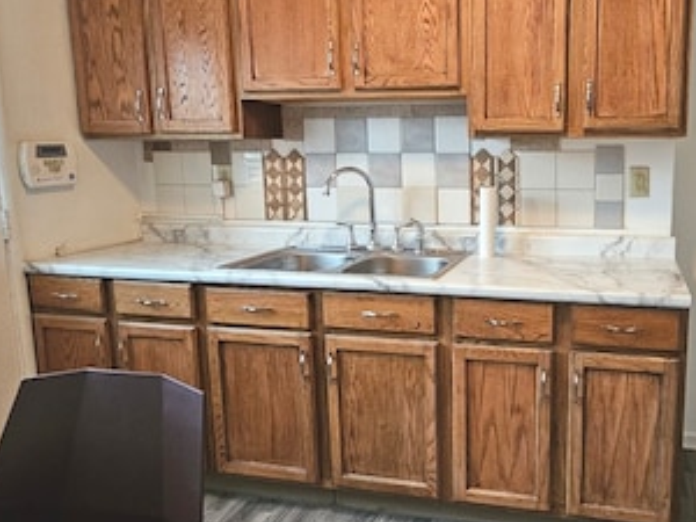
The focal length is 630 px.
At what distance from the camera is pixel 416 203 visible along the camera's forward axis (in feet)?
8.62

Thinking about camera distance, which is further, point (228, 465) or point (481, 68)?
point (228, 465)

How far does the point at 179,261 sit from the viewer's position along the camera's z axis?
2647 mm

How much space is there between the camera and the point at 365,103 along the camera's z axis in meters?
2.60

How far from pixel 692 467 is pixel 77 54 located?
3.04 meters

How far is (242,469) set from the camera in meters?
2.53

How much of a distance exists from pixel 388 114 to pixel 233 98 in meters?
0.60

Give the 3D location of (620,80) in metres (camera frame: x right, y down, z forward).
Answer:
(0.91, -0.61, 1.94)

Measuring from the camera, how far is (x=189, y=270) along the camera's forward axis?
2.45 metres

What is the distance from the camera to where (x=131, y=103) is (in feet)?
9.05

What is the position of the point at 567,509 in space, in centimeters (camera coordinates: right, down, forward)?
(73, 83, 201)

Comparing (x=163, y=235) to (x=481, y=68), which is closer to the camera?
(x=481, y=68)

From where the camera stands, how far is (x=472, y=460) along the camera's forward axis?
214 centimetres

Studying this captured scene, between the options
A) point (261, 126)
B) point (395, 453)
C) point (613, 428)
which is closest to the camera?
point (613, 428)

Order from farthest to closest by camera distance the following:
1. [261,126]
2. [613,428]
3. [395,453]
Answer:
[261,126], [395,453], [613,428]

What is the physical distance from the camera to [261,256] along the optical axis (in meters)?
2.75

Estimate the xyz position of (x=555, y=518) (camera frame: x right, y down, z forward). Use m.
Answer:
(0.72, 0.88, 2.08)

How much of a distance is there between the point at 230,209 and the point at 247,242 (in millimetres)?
169

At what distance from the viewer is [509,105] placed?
6.92 ft

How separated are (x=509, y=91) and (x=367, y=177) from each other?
0.77m

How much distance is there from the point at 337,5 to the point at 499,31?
613 mm

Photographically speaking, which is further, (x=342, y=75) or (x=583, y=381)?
(x=342, y=75)

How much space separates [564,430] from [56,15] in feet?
8.23
